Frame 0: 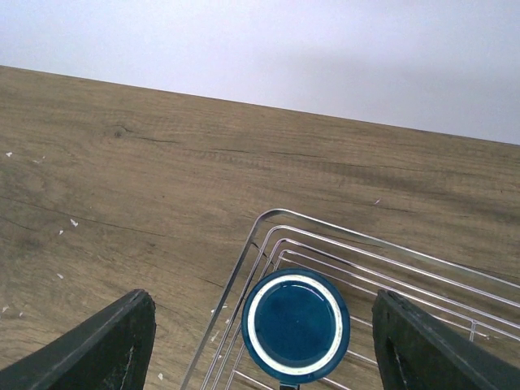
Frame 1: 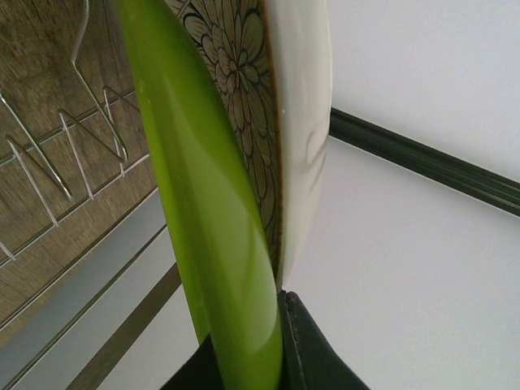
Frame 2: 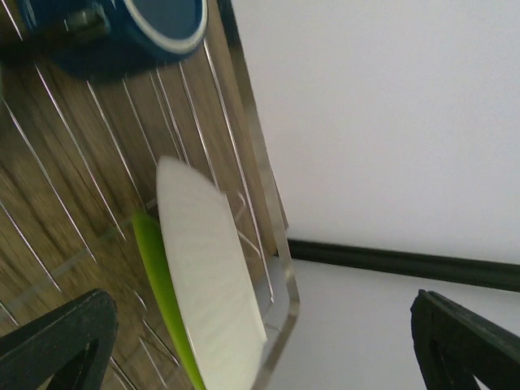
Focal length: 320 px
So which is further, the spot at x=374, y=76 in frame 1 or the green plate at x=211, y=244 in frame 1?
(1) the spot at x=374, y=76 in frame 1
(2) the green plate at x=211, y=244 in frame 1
1
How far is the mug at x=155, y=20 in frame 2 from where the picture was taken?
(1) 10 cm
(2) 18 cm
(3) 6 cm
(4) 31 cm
2
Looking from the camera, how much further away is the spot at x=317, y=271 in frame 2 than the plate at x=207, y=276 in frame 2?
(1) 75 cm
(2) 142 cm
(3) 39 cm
3
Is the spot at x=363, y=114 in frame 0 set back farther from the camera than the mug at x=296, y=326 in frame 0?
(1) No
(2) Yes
2
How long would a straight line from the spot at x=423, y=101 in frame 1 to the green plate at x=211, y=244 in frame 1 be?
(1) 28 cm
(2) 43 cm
2
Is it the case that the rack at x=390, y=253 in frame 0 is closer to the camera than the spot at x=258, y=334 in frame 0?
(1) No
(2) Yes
1
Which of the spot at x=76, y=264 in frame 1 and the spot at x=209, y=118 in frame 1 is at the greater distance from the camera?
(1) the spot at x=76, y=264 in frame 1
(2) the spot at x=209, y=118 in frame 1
1
